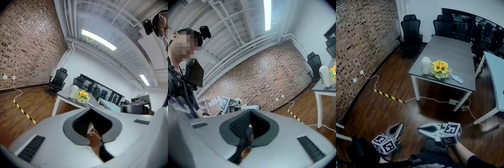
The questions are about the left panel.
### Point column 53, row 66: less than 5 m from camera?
Yes.

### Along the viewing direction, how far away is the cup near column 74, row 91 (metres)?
0.694 m.

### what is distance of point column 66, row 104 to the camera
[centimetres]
174.0 cm.

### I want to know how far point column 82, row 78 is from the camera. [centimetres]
239.3 cm.

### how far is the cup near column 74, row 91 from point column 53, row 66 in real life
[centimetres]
227.1 cm.

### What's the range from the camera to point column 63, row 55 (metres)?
2.462 m.

